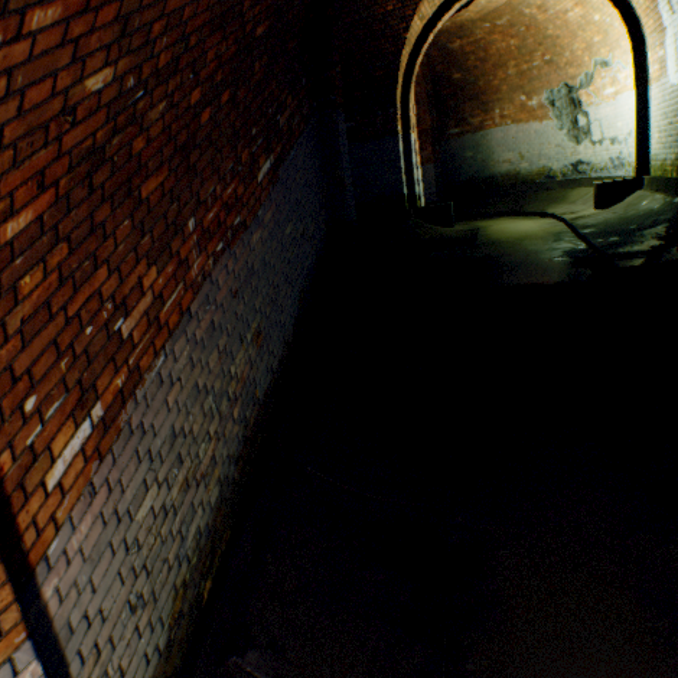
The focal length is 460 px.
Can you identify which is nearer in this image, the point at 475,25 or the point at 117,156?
the point at 117,156

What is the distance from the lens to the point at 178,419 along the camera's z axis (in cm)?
293

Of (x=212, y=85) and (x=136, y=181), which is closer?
(x=136, y=181)

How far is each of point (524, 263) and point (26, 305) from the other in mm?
6024

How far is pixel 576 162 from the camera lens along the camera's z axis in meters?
11.6

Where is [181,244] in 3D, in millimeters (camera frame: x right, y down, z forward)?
(-1024, -618, 2920)

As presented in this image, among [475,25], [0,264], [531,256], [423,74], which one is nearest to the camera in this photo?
[0,264]

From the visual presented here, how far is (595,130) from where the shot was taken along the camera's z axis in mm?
10630

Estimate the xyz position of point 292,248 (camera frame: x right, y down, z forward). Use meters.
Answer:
(-0.48, -0.92, 4.57)

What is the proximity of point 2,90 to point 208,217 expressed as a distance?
5.98 ft

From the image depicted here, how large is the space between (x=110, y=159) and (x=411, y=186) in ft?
28.6

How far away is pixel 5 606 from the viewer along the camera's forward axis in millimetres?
1701

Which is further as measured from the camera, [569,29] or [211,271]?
[569,29]

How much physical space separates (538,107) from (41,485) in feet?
45.0

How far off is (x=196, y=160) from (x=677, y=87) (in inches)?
303

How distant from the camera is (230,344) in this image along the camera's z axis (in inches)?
138

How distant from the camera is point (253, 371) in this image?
3816 millimetres

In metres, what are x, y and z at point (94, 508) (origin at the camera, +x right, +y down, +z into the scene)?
(-1.22, 0.83, 2.33)

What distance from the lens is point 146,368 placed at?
2.66 meters

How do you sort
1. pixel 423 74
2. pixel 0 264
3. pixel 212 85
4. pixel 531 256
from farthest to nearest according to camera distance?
1. pixel 423 74
2. pixel 531 256
3. pixel 212 85
4. pixel 0 264

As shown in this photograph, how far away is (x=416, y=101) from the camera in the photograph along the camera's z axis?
12.9 meters

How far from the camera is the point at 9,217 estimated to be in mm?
1672

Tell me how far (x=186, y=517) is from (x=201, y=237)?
184 cm
